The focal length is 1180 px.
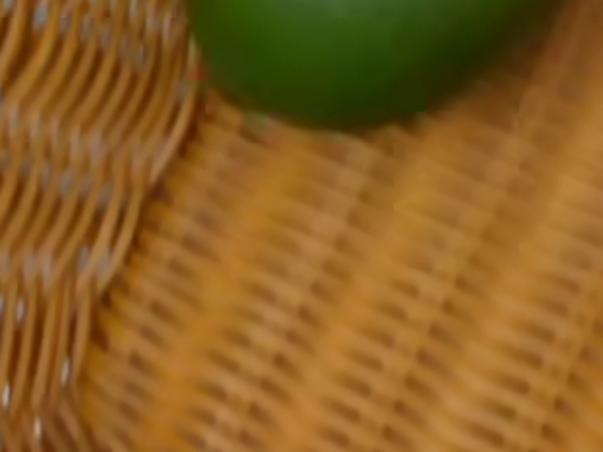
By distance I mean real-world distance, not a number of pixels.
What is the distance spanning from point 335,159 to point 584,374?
0.207 feet

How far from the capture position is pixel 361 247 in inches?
8.94

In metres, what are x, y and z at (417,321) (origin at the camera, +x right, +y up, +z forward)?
(0.022, -0.018, 0.224)

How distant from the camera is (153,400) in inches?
9.00

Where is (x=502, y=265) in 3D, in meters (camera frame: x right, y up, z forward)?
(0.038, -0.008, 0.224)

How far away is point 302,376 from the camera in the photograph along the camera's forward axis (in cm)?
22.5

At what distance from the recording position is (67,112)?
198 millimetres

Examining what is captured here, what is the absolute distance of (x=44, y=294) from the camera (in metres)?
0.21

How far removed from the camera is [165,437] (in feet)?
0.75

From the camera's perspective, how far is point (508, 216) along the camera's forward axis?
22.5 cm

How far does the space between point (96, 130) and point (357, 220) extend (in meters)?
0.05

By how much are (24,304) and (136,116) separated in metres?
0.04

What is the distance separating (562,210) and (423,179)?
2.8 centimetres

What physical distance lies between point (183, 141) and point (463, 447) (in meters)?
0.08

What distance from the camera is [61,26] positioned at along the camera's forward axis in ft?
0.62

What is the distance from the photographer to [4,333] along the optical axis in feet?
0.67

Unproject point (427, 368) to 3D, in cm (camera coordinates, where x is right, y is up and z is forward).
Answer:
(2.4, -2.7, 22.2)

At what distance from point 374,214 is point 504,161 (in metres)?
0.03
